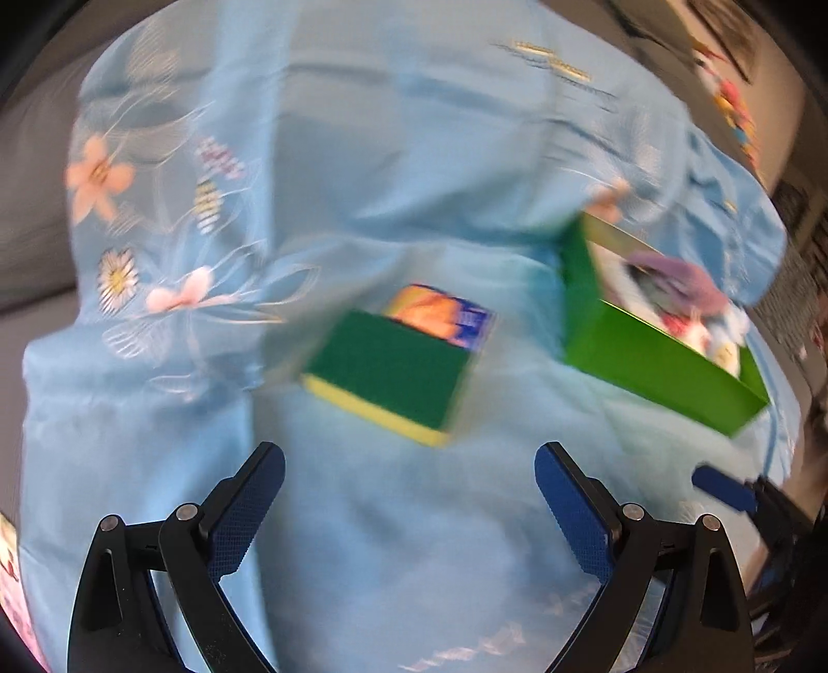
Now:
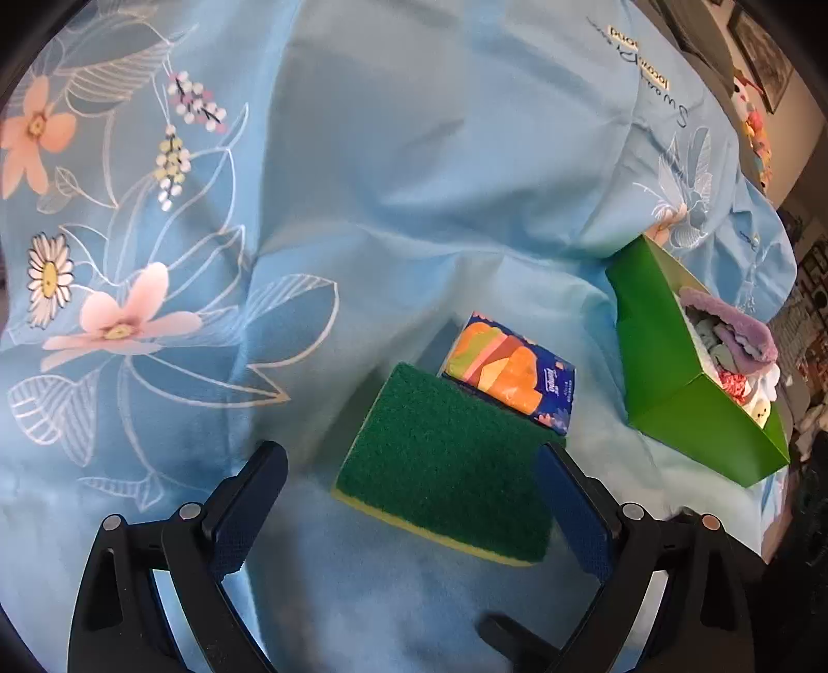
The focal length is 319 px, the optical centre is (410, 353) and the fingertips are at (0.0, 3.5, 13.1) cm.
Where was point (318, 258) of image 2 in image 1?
[311, 257]
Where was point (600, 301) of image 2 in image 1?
[540, 271]
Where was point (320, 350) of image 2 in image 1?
[304, 300]
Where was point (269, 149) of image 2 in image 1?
[274, 188]
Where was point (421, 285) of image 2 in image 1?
[382, 268]
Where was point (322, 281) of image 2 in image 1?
[310, 266]
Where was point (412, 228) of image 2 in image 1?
[378, 232]
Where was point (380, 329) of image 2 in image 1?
[349, 293]
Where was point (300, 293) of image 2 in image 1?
[294, 272]
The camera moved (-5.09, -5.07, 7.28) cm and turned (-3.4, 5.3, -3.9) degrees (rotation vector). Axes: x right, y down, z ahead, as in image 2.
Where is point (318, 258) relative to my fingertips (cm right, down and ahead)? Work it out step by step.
Same point in image 1: (311, 257)
Lens distortion: too large to triangulate
Depth by eye ≈ 17.4 cm
Right of the camera ≈ -5.4 cm
Down from the camera ≈ -5.5 cm
Offset = (right, down, depth) - fingertips = (-5.4, -5.5, 17.4) - (0.0, 3.5, 13.1) = (-5.4, -9.0, 4.3) cm
Between the fingers? no
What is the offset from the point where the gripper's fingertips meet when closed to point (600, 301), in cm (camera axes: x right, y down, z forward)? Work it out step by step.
Same point in image 1: (540, 271)
Lens distortion: too large to triangulate
Depth by eye ≈ 23.7 cm
Right of the camera ≈ 16.3 cm
Down from the camera ≈ -4.4 cm
Offset = (right, down, depth) - fingertips = (16.3, -4.4, 23.7) - (0.0, 3.5, 13.1) = (16.3, -7.9, 10.6) cm
Between the fingers? no
